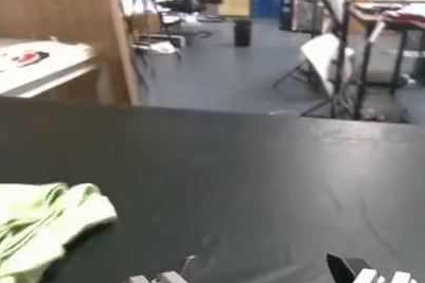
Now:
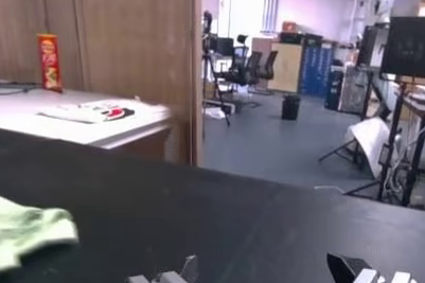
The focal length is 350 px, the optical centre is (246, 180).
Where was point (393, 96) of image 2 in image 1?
[341, 8]
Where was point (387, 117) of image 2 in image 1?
[338, 31]
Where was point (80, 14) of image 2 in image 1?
out of view
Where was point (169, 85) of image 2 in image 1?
[92, 20]
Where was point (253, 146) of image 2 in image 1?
[207, 79]
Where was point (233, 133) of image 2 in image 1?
[186, 67]
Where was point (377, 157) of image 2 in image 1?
[327, 74]
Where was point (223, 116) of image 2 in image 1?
[172, 50]
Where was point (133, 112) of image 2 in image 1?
[48, 55]
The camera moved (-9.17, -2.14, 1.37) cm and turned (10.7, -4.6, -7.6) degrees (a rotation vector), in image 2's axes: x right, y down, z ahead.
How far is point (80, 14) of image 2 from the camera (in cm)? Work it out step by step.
Same point in image 1: out of view, so can't triangulate
Estimated depth ≈ 145.0 cm
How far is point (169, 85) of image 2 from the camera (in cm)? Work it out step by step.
Same point in image 1: (92, 20)
Lens distortion: small
With the camera's turn undone = (92, 20) rotated by (-10.7, 4.6, 7.6) degrees = (149, 82)
Parallax in x = 149 - 169 = -20 px
Pixels from centre = 149 - 246 = -97 px
Depth = (focal length × move right - pixels from centre × move ahead) / parallax = (350 × (-9.17) - (-97) × 1.37) / (-20) = (-3209.5 - (-132.89)) / (-20) = -3076.61 / (-20) = 153.8 cm
